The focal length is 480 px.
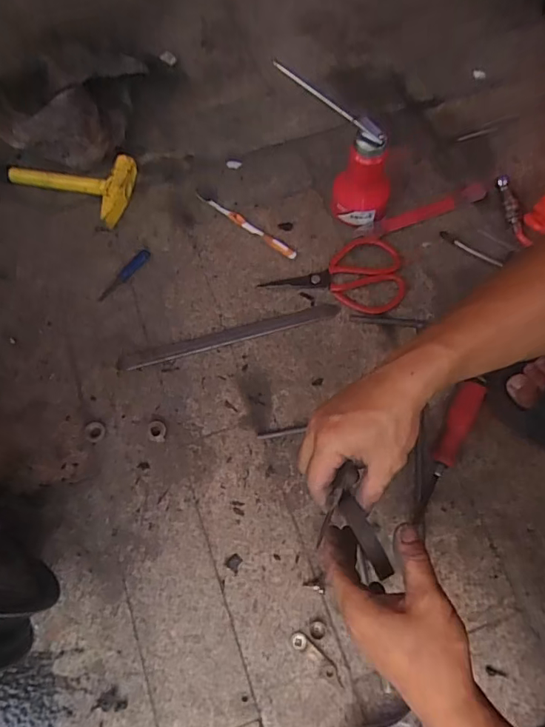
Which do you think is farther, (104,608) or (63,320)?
(63,320)

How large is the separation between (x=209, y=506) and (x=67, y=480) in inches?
6.72

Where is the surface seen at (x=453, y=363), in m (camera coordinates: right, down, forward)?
(0.135, 0.000, 0.360)

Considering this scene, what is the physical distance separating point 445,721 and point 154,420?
1.356 feet

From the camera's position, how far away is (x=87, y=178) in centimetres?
67.3

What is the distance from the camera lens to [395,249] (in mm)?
653

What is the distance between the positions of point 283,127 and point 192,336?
1.140 ft

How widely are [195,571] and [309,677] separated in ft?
0.525

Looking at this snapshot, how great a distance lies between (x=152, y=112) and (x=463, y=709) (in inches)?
29.75

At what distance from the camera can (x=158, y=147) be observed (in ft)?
2.334

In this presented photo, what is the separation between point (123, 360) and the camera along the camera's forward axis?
61.5cm

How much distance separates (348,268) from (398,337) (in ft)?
0.378

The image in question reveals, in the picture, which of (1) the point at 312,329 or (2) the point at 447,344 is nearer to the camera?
(2) the point at 447,344

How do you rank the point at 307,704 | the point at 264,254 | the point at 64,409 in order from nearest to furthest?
the point at 307,704 < the point at 64,409 < the point at 264,254

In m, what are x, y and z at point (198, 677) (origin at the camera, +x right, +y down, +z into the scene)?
(-0.077, 0.326, 0.501)

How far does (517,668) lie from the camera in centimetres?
49.4

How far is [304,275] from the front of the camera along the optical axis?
0.645 meters

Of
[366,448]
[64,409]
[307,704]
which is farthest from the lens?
[64,409]

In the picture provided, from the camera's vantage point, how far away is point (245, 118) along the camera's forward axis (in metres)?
0.711

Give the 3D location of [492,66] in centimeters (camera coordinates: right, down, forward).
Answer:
(35.0, -47.2, 76.6)

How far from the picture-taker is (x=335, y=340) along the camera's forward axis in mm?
620

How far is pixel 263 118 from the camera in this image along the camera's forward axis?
2.352 ft

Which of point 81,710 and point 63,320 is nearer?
point 81,710
